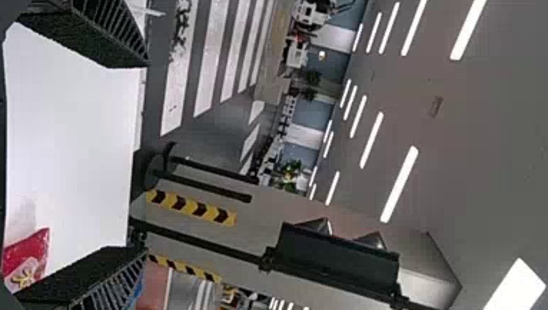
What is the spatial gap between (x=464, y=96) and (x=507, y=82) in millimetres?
646

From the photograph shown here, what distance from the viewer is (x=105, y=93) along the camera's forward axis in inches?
21.79

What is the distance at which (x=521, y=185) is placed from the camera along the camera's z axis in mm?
2177

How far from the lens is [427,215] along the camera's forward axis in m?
3.37

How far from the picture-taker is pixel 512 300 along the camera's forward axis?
77.42 inches

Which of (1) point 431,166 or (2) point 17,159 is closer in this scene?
(2) point 17,159

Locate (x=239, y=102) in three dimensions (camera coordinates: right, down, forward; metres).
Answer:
(-0.601, -0.926, 5.417)

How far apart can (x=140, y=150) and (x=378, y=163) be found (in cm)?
440.1

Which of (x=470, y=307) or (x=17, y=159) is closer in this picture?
(x=17, y=159)

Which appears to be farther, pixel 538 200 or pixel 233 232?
pixel 233 232

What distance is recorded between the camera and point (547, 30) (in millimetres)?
2381

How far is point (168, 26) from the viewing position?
223.3 cm

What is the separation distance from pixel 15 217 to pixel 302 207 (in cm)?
278.8

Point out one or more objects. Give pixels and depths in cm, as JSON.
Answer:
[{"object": "ceiling lights", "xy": [399, 183], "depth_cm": 434.3}]

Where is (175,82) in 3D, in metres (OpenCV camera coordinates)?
(-0.839, -0.621, 2.616)

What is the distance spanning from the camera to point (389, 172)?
4952mm

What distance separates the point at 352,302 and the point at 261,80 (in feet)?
16.52

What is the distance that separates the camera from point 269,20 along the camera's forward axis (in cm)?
602.8
